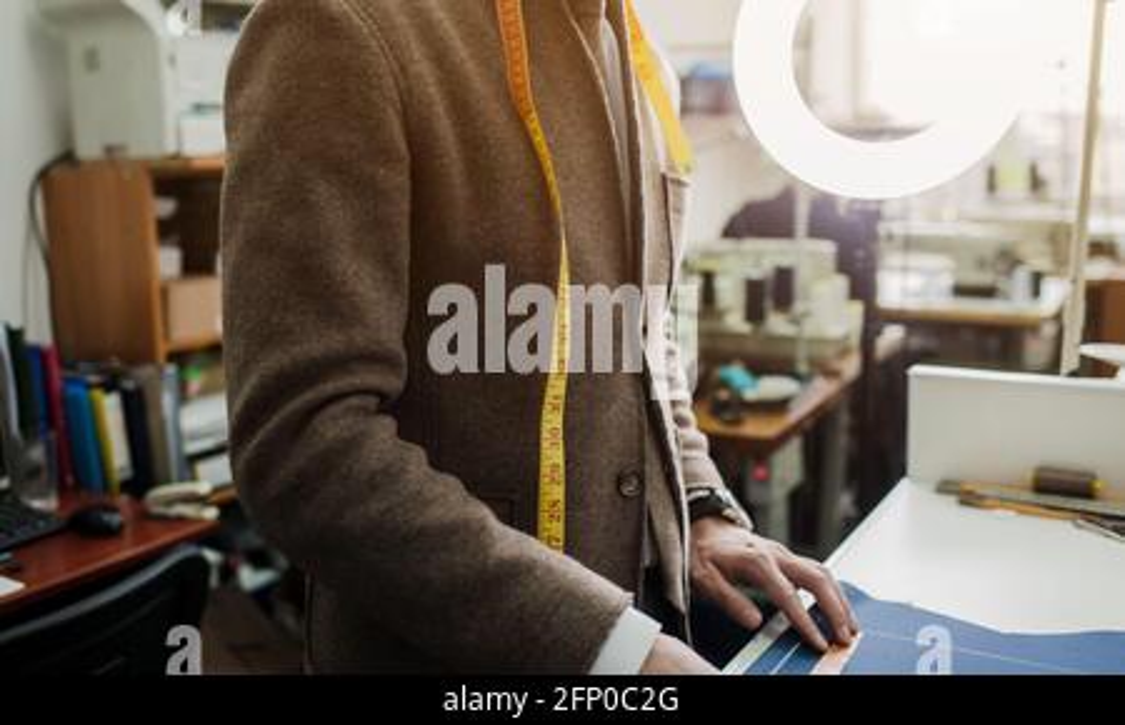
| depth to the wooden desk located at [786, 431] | 399 centimeters |
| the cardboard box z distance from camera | 395 centimeters |
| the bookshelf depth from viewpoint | 385 centimeters |
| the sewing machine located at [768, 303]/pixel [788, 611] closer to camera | pixel [788, 611] |
